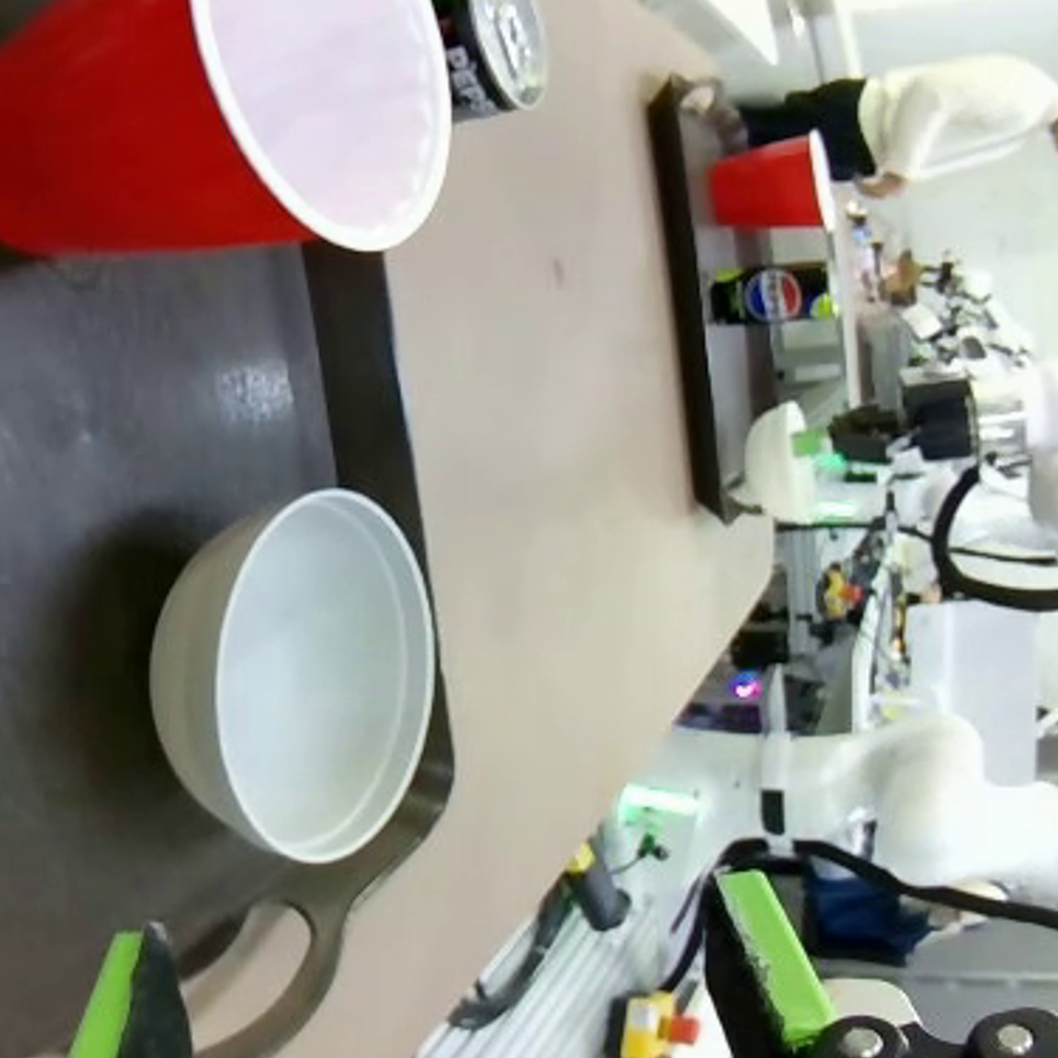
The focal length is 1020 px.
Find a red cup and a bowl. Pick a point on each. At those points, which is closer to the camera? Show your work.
Red cup: at (108, 128), depth ≈ 20.1 cm
Bowl: at (292, 658), depth ≈ 35.2 cm
Compare the depths: 20.1 < 35.2
Closer to the camera: red cup
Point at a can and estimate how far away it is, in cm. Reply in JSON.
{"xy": [492, 23], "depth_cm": 32.8}
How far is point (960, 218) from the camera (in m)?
4.054
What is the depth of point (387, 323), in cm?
38.7
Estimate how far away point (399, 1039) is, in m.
0.437
